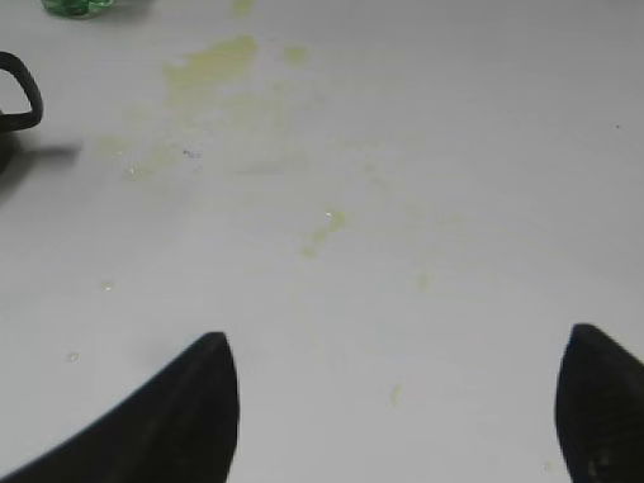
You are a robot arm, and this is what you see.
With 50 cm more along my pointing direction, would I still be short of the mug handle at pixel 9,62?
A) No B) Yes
A)
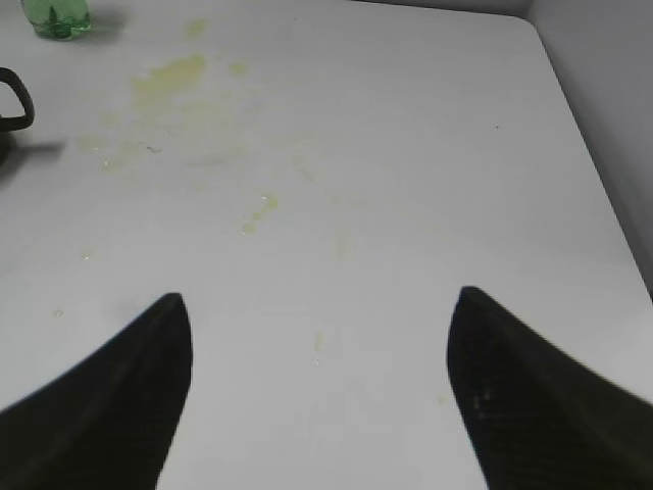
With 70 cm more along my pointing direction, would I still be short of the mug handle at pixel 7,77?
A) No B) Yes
A)
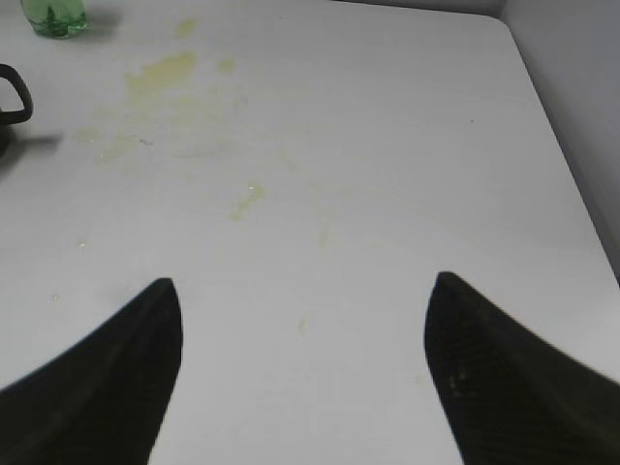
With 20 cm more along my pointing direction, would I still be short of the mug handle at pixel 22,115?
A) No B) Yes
B)
